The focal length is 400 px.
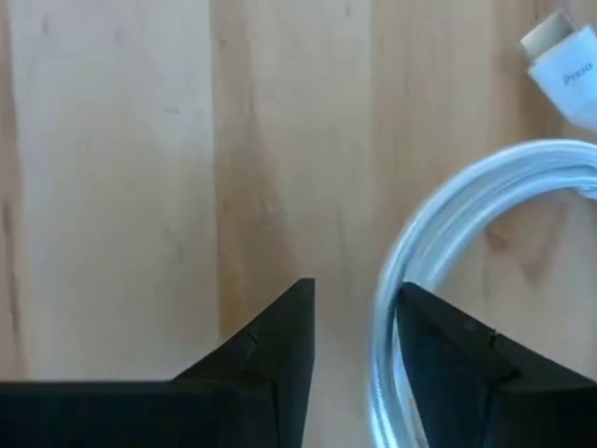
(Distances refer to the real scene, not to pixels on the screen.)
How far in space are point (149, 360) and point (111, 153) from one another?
56 millimetres

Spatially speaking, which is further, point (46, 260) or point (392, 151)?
point (392, 151)

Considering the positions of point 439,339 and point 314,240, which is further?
point 314,240

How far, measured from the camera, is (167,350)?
11.3cm

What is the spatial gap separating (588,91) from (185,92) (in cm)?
11.5

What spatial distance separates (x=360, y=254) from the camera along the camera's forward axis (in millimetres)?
125

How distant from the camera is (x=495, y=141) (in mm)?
128

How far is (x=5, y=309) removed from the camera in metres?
0.102

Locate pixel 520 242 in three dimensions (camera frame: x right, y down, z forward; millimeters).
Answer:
(71, 6, 124)

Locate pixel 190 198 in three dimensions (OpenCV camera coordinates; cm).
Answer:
(-3.0, -0.7, 11.3)

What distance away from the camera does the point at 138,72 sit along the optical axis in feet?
0.353

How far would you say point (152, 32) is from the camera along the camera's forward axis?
0.108 meters

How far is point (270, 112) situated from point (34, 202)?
6.5 cm

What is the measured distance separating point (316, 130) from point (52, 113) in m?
0.069

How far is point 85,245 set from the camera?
10.6 cm

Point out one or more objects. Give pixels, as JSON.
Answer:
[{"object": "coiled white cable", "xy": [542, 260]}]

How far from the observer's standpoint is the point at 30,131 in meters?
0.101

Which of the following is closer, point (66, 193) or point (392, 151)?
point (66, 193)
